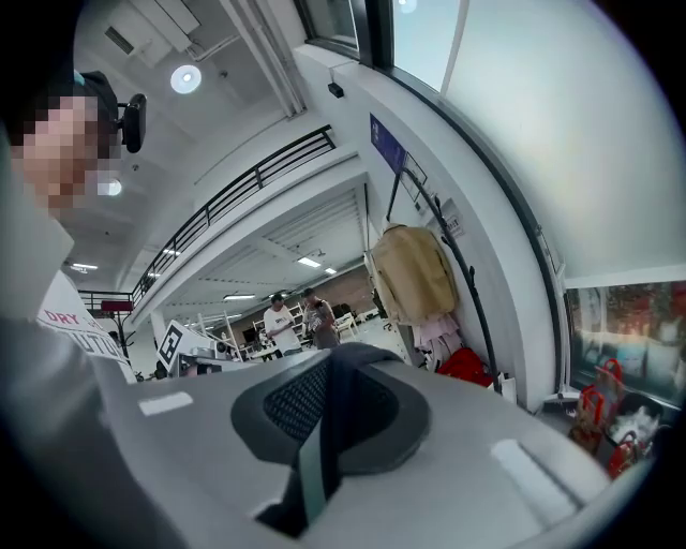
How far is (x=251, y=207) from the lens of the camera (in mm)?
2522

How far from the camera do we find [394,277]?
1.38 meters

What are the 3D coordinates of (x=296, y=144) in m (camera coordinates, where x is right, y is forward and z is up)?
(-0.996, 2.986, 2.815)

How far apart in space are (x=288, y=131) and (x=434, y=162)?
4.11 meters

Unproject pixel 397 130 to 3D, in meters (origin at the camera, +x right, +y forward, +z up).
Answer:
(0.450, 1.024, 1.137)

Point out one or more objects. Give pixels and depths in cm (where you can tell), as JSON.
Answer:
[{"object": "beige coat", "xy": [413, 273], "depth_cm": 130.3}, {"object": "black strap", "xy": [321, 429]}]

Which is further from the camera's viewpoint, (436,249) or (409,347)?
(409,347)

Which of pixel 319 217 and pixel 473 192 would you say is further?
pixel 319 217

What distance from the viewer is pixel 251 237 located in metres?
2.75

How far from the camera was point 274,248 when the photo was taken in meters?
3.95

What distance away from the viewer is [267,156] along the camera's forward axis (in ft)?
10.39

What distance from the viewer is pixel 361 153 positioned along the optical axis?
7.006 feet

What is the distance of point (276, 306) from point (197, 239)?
223.9 centimetres

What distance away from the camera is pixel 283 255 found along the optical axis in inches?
177.41

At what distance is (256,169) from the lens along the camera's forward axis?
3057 millimetres

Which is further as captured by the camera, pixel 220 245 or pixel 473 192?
pixel 220 245

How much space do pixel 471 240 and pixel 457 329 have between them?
35.87 inches

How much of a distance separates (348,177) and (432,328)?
7.852 feet
